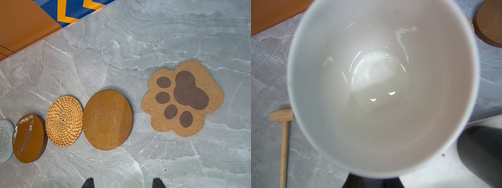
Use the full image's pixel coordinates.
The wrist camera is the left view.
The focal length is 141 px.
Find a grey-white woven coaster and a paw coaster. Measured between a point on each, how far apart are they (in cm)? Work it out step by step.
Grey-white woven coaster: pixel (1, 144), depth ≈ 37.9 cm
Paw coaster: pixel (182, 98), depth ≈ 23.5 cm
Difference in the image plane ≈ 44.4 cm
Depth difference = 37.9 - 23.5 = 14.4 cm
Distance = √(difference in the image plane² + depth difference²) = √(44.4² + 14.4²) = 46.7 cm
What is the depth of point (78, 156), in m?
0.298
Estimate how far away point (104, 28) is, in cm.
32.4
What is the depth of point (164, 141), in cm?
24.1
